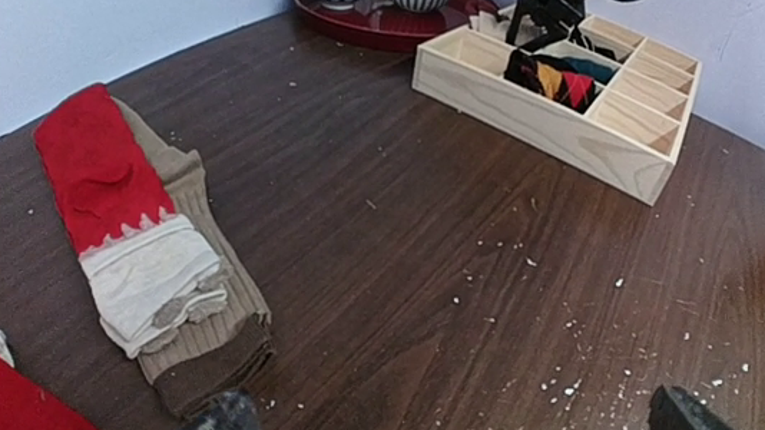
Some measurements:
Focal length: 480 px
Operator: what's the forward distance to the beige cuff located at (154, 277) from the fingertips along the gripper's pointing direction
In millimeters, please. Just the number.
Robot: 125
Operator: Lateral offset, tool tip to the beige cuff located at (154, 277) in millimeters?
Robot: 174 to the left
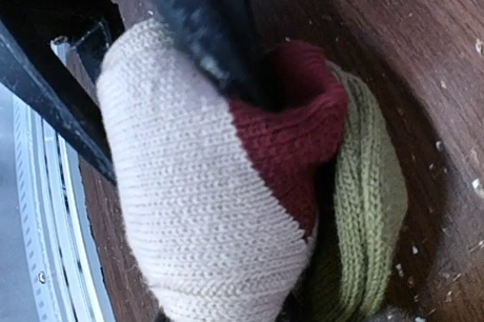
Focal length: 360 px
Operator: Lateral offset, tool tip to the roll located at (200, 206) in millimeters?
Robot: 6 to the left
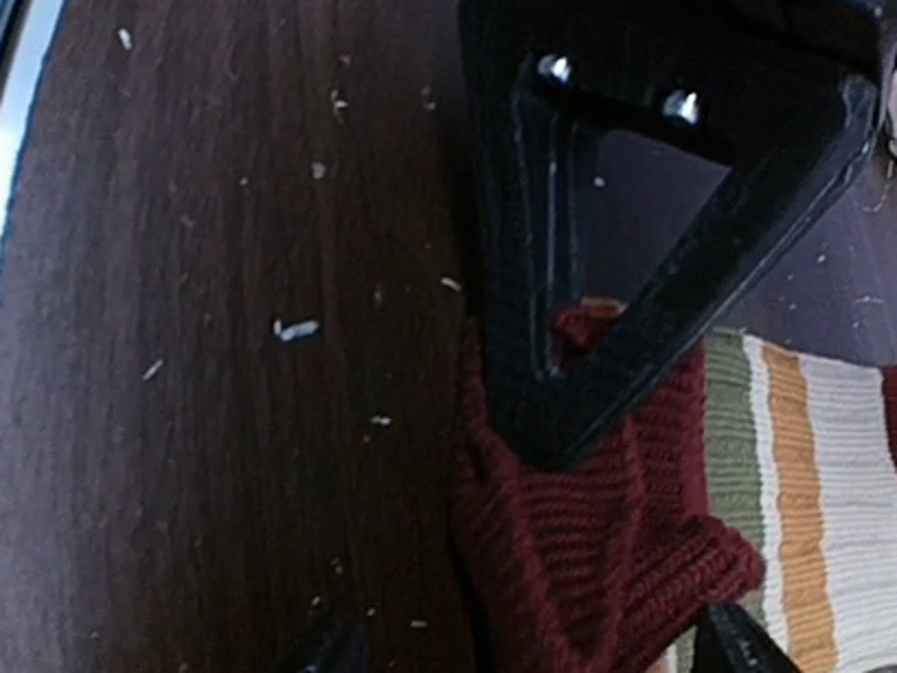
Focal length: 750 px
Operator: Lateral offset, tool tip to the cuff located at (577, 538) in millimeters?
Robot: 7 to the right
